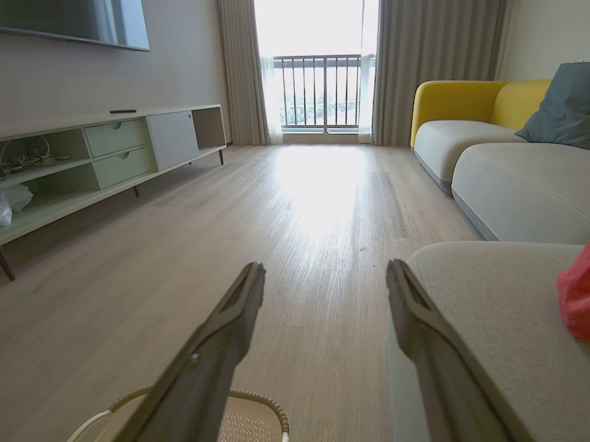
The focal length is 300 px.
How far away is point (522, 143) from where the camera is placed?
1294 millimetres

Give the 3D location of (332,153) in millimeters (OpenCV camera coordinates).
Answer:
(374, -657, 2990)

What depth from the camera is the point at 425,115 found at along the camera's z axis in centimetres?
253.5

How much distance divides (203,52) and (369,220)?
2.490 metres

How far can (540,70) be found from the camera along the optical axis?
86.54 inches

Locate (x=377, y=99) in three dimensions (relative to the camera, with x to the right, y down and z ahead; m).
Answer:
(0.893, -1.324, 3.263)

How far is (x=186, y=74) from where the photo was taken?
2.690 meters

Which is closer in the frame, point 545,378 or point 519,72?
point 545,378

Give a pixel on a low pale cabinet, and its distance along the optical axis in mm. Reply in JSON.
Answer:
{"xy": [72, 160], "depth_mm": 1368}

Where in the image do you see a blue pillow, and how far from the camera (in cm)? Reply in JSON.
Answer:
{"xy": [578, 102], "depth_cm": 120.0}

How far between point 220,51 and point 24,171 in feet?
8.536

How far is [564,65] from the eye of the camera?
1351mm

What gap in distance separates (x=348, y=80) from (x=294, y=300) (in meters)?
3.120

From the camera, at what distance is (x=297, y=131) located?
11.943ft

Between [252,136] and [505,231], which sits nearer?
[505,231]

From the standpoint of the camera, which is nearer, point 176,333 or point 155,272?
point 176,333

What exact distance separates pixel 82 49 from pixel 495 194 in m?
2.165

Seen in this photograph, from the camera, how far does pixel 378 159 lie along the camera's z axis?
2.645m

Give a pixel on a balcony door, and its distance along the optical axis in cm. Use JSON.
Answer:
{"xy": [314, 93], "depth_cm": 351.2}

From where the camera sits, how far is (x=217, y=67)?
3208mm
